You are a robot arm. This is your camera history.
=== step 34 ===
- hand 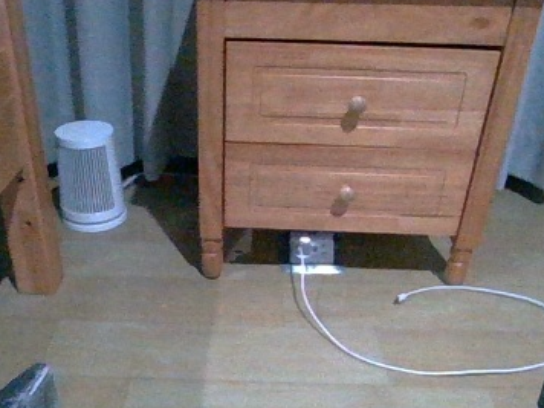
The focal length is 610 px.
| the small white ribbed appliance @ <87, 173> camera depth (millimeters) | 1120 |
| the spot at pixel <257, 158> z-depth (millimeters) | 952 |
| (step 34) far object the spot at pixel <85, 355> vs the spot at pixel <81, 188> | spot at pixel <81, 188> |
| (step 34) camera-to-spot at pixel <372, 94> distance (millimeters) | 908 |
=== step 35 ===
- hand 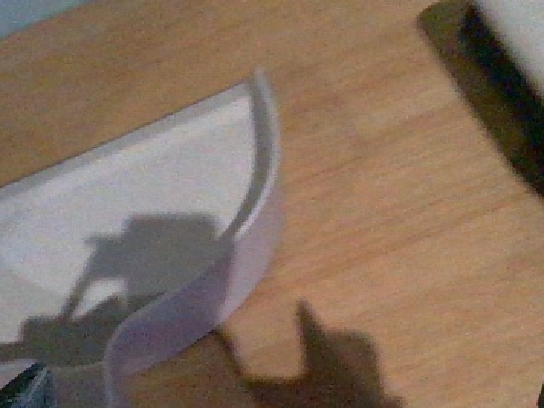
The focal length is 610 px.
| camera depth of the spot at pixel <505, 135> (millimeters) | 329 |
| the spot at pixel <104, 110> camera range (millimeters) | 404 |
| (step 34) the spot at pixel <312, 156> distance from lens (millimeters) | 951 |
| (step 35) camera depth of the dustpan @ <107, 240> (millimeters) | 333 |
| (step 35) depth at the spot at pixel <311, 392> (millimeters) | 275 |
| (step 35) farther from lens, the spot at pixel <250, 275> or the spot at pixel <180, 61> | spot at pixel <180, 61> |
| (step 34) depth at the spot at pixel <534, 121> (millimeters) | 1302 |
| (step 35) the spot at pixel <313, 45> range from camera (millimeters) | 394 |
